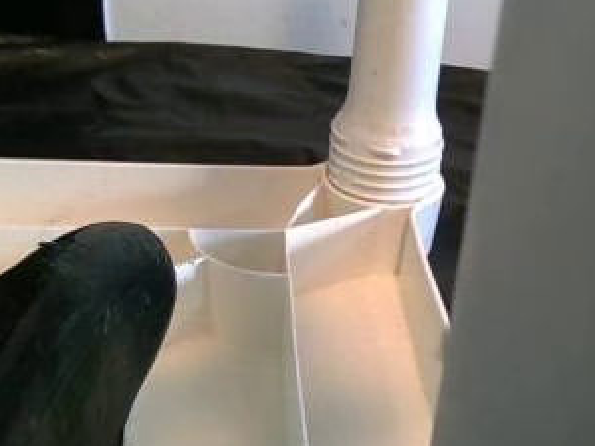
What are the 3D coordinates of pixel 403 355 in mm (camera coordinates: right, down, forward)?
(33, 40, 247)

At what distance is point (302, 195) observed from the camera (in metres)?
0.309

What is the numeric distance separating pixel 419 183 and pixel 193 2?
342mm

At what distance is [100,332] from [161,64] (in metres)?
0.474

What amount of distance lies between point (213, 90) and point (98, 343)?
1.405 ft

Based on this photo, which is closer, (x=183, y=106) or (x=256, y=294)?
(x=256, y=294)

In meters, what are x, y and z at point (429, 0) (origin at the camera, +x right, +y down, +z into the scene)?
(0.046, -0.077, 0.271)

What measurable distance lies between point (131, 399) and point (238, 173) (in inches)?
8.87

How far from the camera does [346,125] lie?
297 millimetres

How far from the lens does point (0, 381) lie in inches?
2.60

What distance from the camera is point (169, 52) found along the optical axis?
0.551 meters

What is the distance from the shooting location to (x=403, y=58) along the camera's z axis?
10.89 inches

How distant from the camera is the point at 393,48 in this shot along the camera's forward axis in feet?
0.905

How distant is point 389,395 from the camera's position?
230 millimetres

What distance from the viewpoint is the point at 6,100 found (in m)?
0.467

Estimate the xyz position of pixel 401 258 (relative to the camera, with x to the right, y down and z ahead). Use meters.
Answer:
(0.037, 0.012, 0.283)

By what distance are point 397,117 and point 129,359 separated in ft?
0.700

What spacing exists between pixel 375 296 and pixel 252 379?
5.7cm

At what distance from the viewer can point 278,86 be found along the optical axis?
19.93 inches
